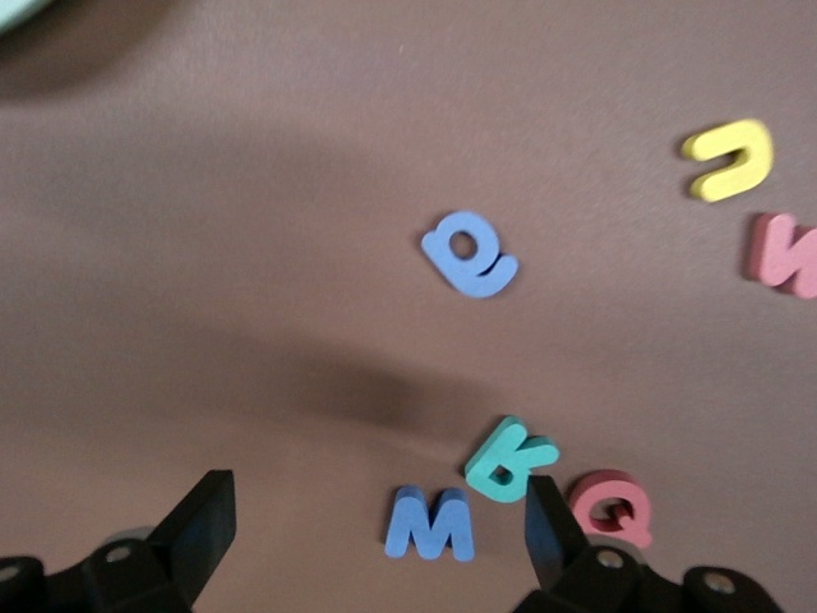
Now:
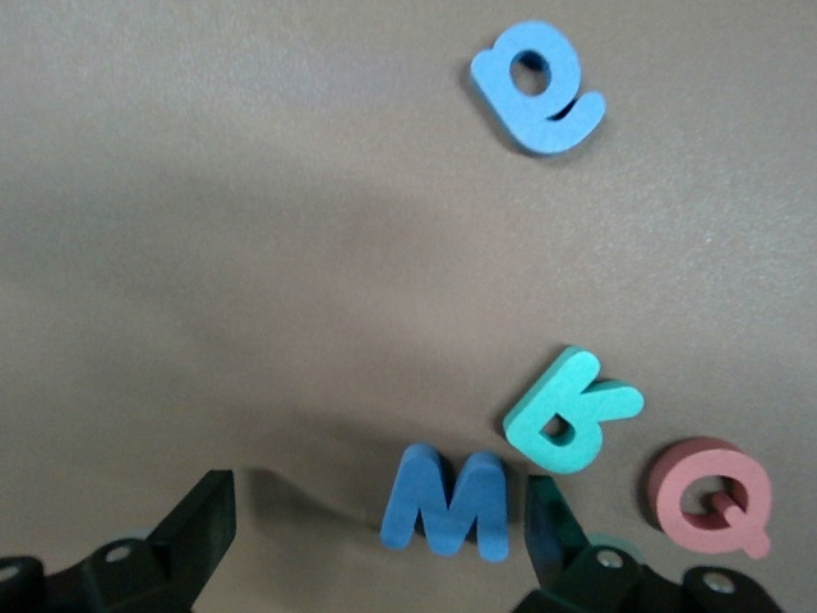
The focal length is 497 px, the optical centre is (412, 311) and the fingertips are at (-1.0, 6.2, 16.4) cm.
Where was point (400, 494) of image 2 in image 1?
[397, 521]
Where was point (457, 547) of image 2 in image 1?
[439, 553]
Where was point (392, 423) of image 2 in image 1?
[387, 471]
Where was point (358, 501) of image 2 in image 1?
[366, 524]
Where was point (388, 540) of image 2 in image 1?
[391, 551]
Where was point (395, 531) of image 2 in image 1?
[395, 545]
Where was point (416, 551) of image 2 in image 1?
[410, 557]
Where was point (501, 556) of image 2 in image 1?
[469, 557]
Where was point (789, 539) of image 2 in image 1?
[664, 535]
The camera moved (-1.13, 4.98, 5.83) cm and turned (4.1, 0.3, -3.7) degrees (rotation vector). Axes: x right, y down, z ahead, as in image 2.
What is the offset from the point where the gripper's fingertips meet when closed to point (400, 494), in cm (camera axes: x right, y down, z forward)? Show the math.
Same point in image 1: (397, 521)
Lens distortion: small
Corrected for the turn = (397, 521) rotated by (-4.1, -0.3, 3.7) degrees = (379, 563)
Parallax in y = 563 - 494 = 69 px
Pixels from centre = 563 - 311 = 252 px
Depth = (focal length * move down - pixels from centre * move ahead) / parallax = (497 * 4.98 - 252 * 5.83) / 69 = (2475.06 - 1469.16) / 69 = 1005.9 / 69 = 14.6 cm
Right of the camera = (x - centre x) * depth / focal length = (400 - 412) * 14.6 / 497 = -0.4 cm
Down from the camera = (y - centre y) * depth / focal length = (494 - 311) * 14.6 / 497 = 5.4 cm
Offset = (right, down, depth) - fingertips = (-0.4, 5.4, 14.6) - (-1.0, 6.2, 16.4) = (0.6, -0.8, -1.8) cm
Would closing now pinch that exact spot? yes
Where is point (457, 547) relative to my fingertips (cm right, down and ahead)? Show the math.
Same point in image 1: (439, 553)
Lens distortion: small
Corrected for the turn = (439, 553) rotated by (-4.1, -0.3, 3.7) degrees = (420, 600)
Parallax in y = 600 - 547 = 53 px
Pixels from centre = 600 - 311 = 289 px
Depth = (focal length * move down - pixels from centre * move ahead) / parallax = (497 * 4.98 - 289 * 5.83) / 53 = (2475.06 - 1684.87) / 53 = 790.19 / 53 = 14.9 cm
Right of the camera = (x - centre x) * depth / focal length = (457 - 412) * 14.9 / 497 = 1.3 cm
Down from the camera = (y - centre y) * depth / focal length = (547 - 311) * 14.9 / 497 = 7.1 cm
Offset = (right, down, depth) - fingertips = (1.3, 7.1, 14.9) - (-1.0, 6.2, 16.4) = (2.3, 0.9, -1.5) cm
Would closing now pinch that exact spot? maybe
